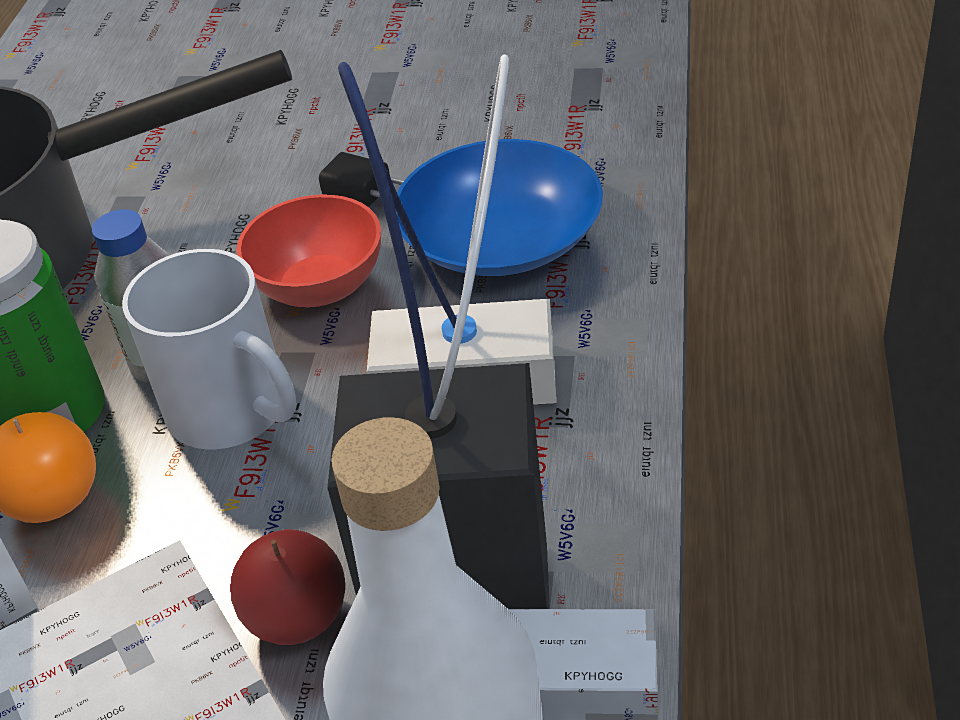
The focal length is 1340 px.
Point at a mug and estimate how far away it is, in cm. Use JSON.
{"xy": [213, 360], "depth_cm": 77.3}
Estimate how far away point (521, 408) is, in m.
0.620
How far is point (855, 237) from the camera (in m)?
2.219
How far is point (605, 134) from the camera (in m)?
1.023
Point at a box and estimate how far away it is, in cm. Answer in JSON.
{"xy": [594, 662], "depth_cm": 60.5}
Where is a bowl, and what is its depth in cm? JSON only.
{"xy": [520, 208], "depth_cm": 96.0}
